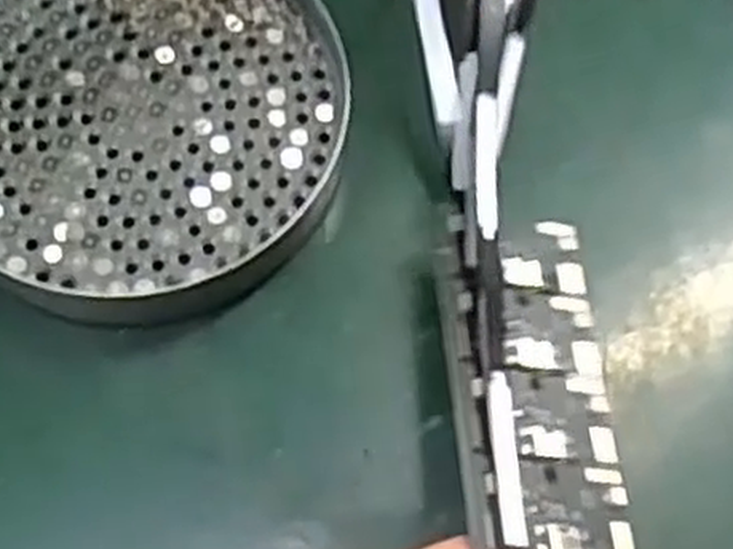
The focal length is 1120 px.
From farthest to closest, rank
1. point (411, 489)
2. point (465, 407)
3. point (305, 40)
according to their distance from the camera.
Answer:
point (305, 40)
point (411, 489)
point (465, 407)

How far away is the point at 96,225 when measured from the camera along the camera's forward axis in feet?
0.934

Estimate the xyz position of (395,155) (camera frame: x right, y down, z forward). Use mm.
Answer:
(8, -33, 308)

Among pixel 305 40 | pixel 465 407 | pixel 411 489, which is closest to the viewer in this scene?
pixel 465 407

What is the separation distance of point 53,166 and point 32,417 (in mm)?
65

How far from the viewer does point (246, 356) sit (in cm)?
28.5

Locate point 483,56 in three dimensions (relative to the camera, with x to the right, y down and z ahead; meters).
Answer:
(0.029, -0.055, 0.283)

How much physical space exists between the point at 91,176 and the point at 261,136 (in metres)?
0.046

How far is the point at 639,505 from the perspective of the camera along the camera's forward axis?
0.930 ft

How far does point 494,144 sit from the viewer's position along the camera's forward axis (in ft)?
0.902

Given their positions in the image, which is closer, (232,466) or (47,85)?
(232,466)

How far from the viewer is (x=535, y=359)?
0.263m

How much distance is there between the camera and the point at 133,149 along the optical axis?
0.966 ft

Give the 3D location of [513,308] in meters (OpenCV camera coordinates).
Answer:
(0.035, 0.008, 0.268)

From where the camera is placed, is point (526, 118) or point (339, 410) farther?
point (526, 118)

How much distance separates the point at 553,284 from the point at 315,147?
7.2cm

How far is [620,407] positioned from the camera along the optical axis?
0.933 ft

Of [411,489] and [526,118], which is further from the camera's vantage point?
[526,118]

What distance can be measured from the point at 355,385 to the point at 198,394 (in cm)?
4.0

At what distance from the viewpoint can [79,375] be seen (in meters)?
0.280

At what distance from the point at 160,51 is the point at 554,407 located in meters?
0.144

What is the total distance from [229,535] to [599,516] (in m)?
0.085

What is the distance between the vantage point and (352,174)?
12.08 inches
